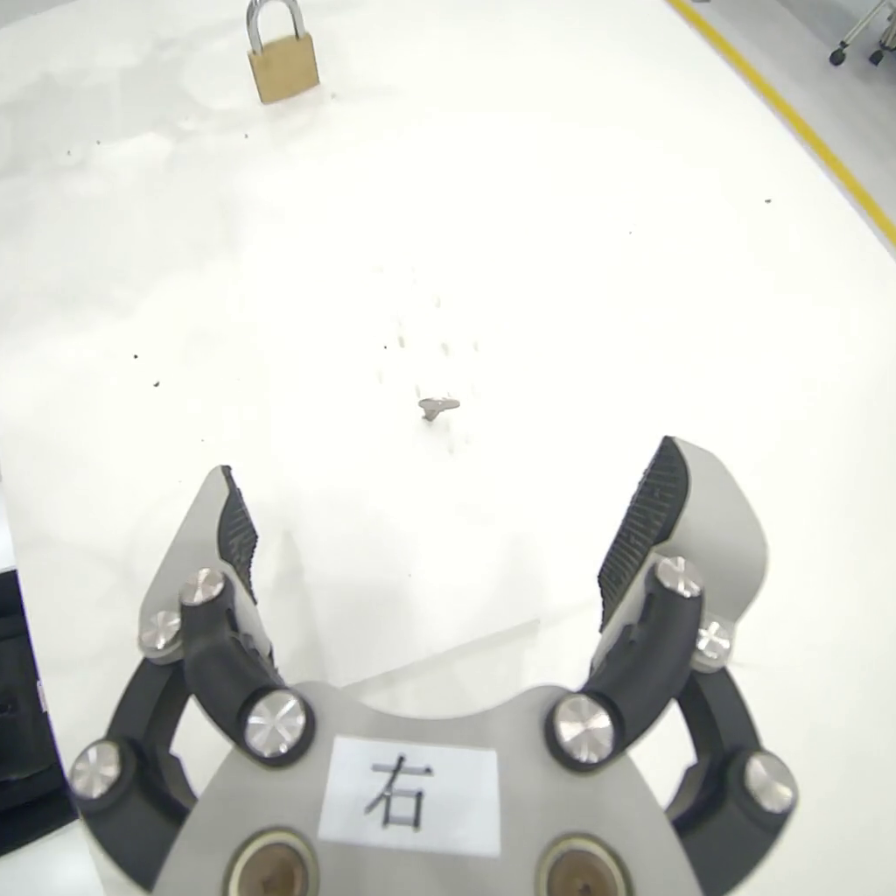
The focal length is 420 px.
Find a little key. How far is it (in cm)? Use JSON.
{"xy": [437, 406], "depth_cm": 22.6}
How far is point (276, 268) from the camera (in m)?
0.255
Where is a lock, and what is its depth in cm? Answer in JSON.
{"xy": [280, 66], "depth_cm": 28.4}
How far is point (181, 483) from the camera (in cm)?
21.1
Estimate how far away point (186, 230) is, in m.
0.263
